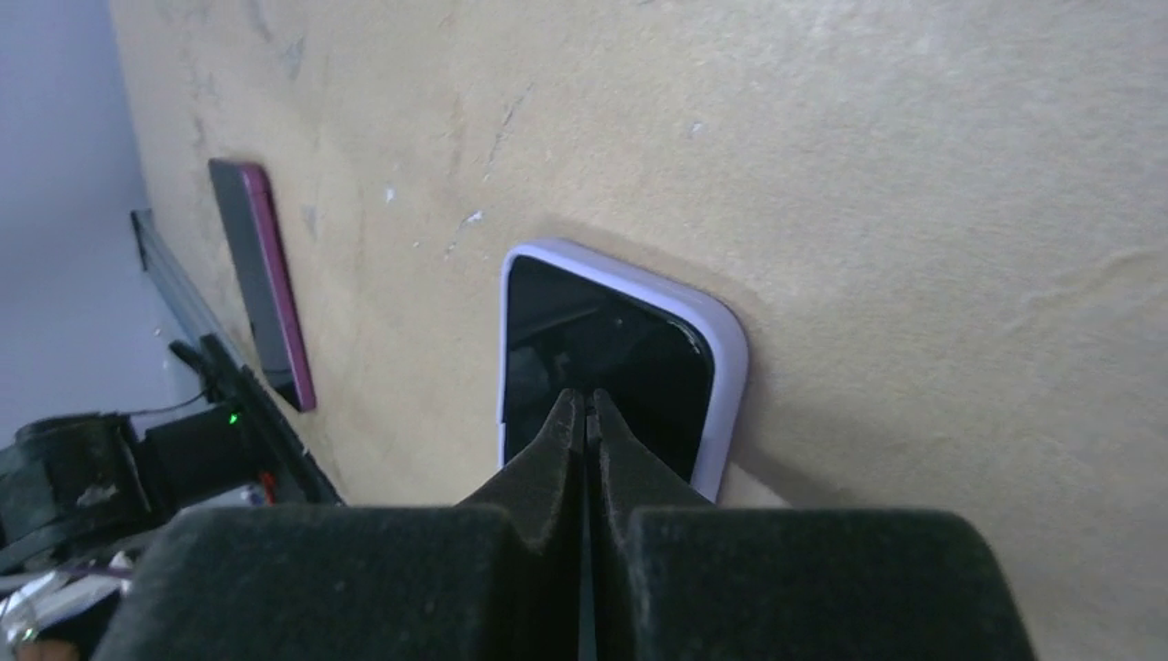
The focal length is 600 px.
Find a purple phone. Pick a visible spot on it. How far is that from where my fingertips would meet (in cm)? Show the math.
Where the fingertips would meet: pixel (588, 401), depth ≈ 15.0 cm
Purple phone: pixel (237, 178), depth ≈ 30.9 cm
Ahead = object depth - fingertip depth = 30.9 - 15.0 = 15.9 cm
Right of the fingertips ≈ -18.5 cm
Down from the fingertips ≈ -10.0 cm
Distance = sqrt(ahead^2 + right^2 + down^2) = sqrt(15.9^2 + (-18.5)^2 + (-10.0)^2) = 26.4 cm
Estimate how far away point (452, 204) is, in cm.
19.7
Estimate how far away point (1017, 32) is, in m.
0.086
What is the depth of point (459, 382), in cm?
22.8
